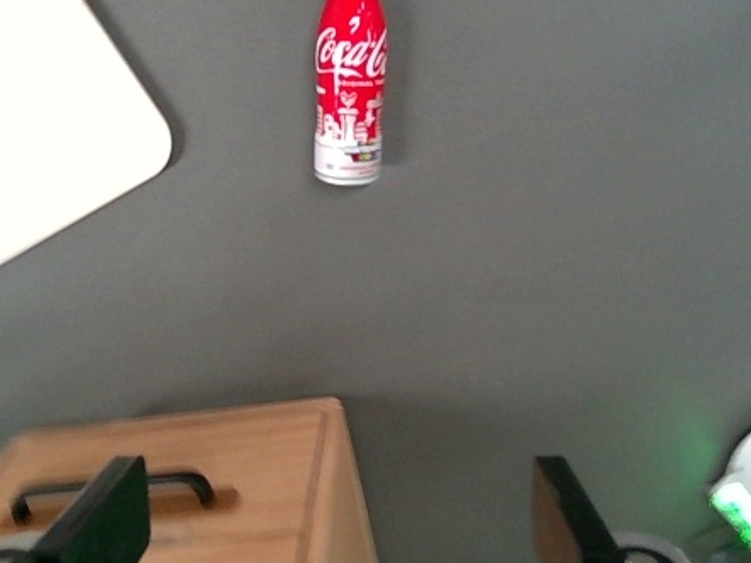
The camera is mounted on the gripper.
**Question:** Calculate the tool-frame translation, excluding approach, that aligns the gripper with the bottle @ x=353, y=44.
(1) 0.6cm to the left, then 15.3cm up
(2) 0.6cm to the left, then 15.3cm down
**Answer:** 1

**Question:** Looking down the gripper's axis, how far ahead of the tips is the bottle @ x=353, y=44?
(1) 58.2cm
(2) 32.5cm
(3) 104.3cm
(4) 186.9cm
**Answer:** 2

